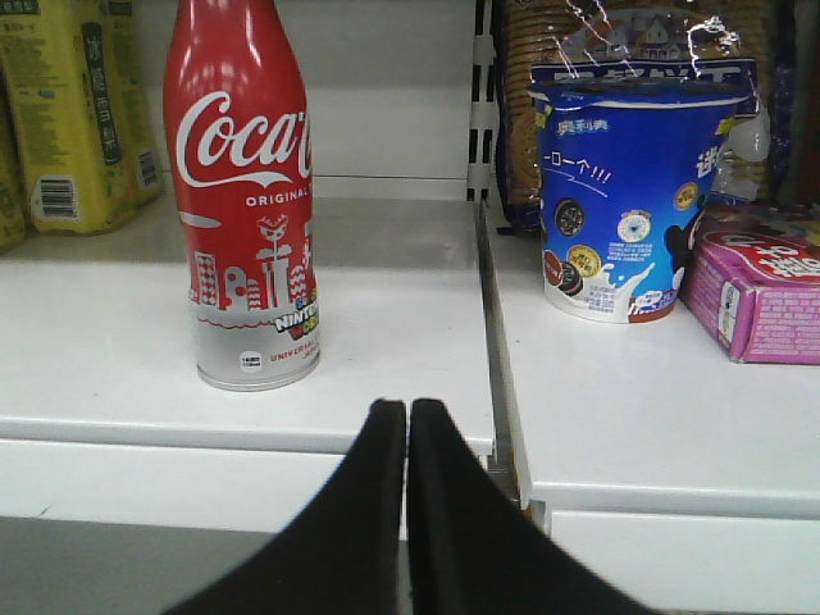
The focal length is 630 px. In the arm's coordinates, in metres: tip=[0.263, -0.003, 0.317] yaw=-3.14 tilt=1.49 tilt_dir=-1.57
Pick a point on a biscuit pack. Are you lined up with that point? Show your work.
Biscuit pack: pixel (752, 278)
Going straight down, the gripper lands: below the picture
Error right in the picture ≈ 0.147 m
Error up in the picture ≈ 0.149 m
Picture right, in the arm's axes = (cos(yaw), sin(yaw)) = (cos(-3.14), sin(-3.14)) = (-1.000, -0.002)
Picture up, in the arm's axes = (-sin(yaw), cos(yaw)) = (0.002, -1.000)
Move = error right × picture right + error up × picture up = 0.147 × (-1.000, -0.002) + 0.149 × (0.002, -1.000) = (-0.147, -0.149) m
New position = tip + move = (0.263, -0.003) + (-0.147, -0.149) = (0.116, -0.152) m
Distance to move = √((-0.147)² + (-0.149)²) = 0.209 m
Lined up (within 0.02 m)? 0.209 ≥ 0.02, so no
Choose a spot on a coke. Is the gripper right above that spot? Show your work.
Coke: pixel (237, 124)
Going straight down, the gripper lands: below the picture
Error right in the picture ≈ -0.058 m
Error up in the picture ≈ 0.122 m
Picture right, in the arm's axes = (cos(yaw), sin(yaw)) = (cos(-3.14), sin(-3.14)) = (-1.000, -0.002)
Picture up, in the arm's axes = (-sin(yaw), cos(yaw)) = (0.002, -1.000)
Move = error right × picture right + error up × picture up = -0.058 × (-1.000, -0.002) + 0.122 × (0.002, -1.000) = (0.058, -0.122) m
New position = tip + move = (0.263, -0.003) + (0.058, -0.122) = (0.321, -0.125) m
Distance to move = √(0.058² + (-0.122)²) = 0.135 m
Lined up (within 0.02 m)? 0.135 ≥ 0.02, so no
